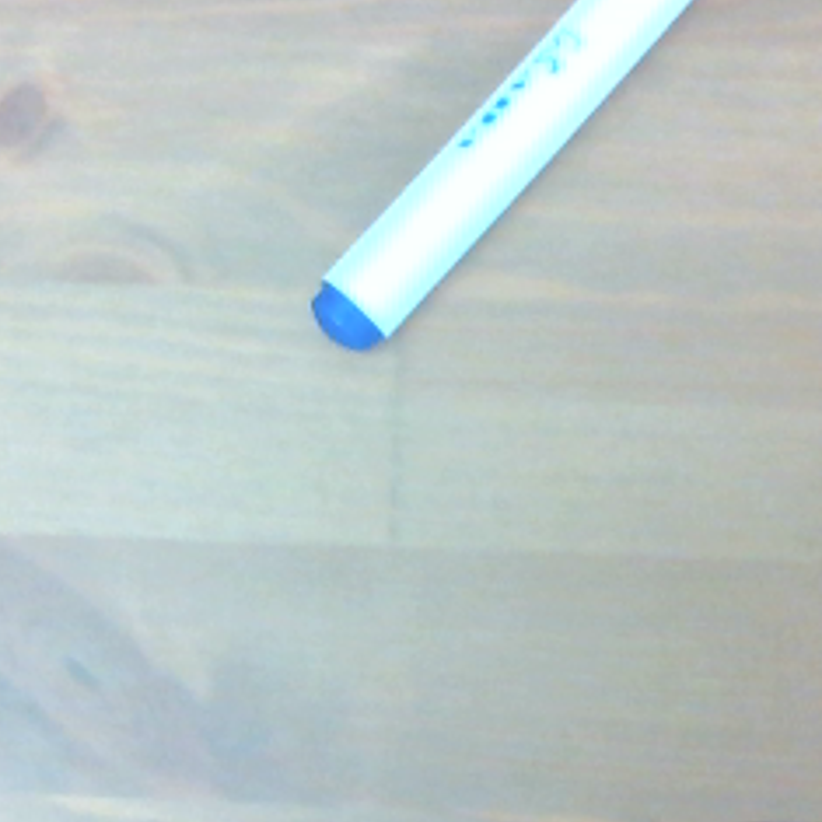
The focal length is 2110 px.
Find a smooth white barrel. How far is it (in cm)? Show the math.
Pixel: (536, 117)
Opposite edges: (560, 21), (625, 79)
Size in the image = sqrt((625 - 560)**2 + (79 - 21)**2) = 87 px
Physical size ~ 1.6 cm
Distance from the camera = focal length * physical size / size in the image = 2110 * 1.6 / 87 = 38.8 cm
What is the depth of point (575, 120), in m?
0.385
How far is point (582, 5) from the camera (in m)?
0.384
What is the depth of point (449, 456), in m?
0.390
